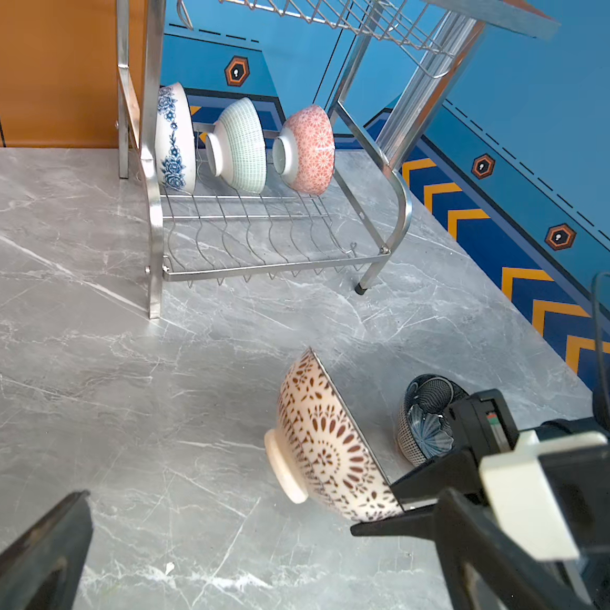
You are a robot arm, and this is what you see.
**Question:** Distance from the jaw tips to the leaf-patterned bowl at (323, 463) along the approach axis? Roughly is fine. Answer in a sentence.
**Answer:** The fingertips would draw even with the leaf-patterned bowl at (323, 463) after a forward move of 8 cm.

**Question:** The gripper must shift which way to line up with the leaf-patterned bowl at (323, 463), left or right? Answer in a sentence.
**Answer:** To reach the leaf-patterned bowl at (323, 463), the hand has to go right.

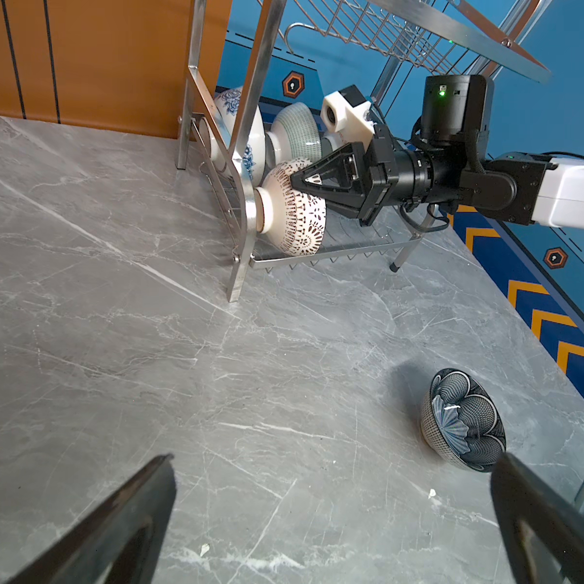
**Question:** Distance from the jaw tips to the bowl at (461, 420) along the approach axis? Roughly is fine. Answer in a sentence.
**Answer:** The fingertips would draw even with the bowl at (461, 420) after a forward move of 25 cm.

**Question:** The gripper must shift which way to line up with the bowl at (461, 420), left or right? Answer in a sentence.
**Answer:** To reach the bowl at (461, 420), the hand has to go right.

